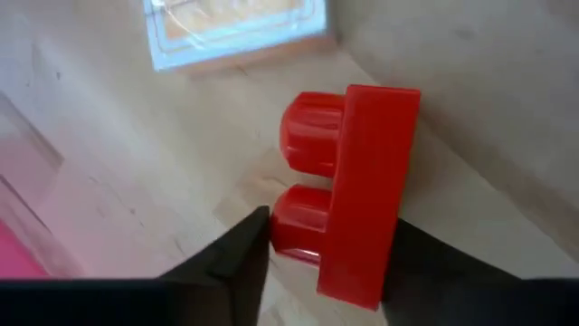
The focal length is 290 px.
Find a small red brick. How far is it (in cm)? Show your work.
Location: (352, 189)
Edges: (317, 291), (355, 85)
Span in pixels = √((355 − 317)² + (291 − 85)²) = 209 px
Actual span ≈ 5.9 cm
Depth = focal length × actual span / span in pixels = 290 × 5.9 / 209 = 8.2 cm
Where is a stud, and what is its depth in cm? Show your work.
Location: (289, 233)
Edges: (292, 256), (306, 186)
Span in pixels = √((306 − 292)² + (256 − 186)²) = 71 px
Actual span ≈ 2.3 cm
Depth = focal length × actual span / span in pixels = 290 × 2.3 / 71 = 9.4 cm
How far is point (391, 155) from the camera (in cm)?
7.3
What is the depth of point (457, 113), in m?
0.10
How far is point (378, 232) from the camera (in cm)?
7.7
